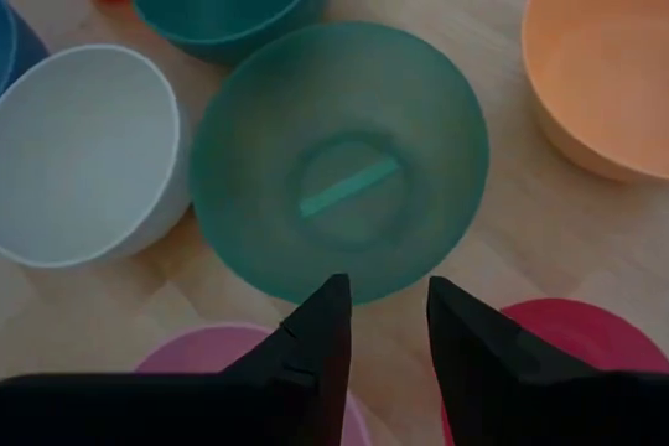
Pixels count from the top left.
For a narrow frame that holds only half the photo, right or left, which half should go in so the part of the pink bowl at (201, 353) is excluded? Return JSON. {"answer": "right"}
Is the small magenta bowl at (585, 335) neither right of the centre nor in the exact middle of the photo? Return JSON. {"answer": "no"}
